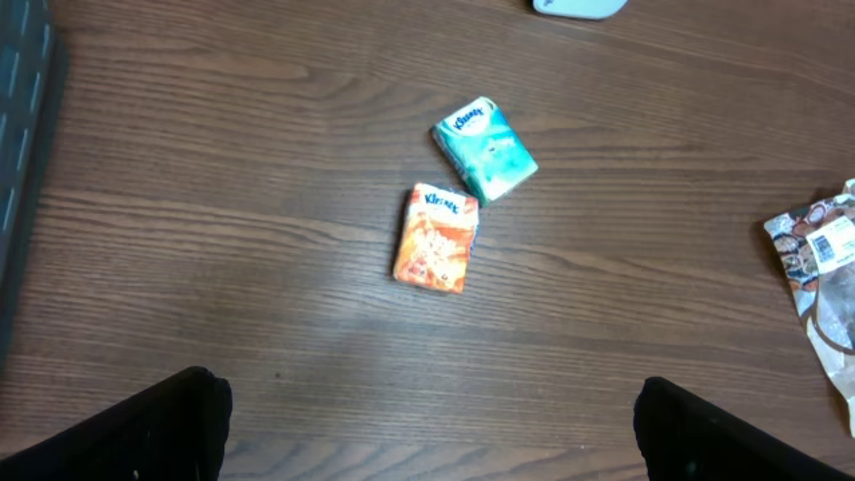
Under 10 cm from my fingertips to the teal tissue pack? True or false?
false

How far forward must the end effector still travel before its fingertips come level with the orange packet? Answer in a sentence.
The remaining forward travel before the fingers are even with the orange packet is 22.3 cm.

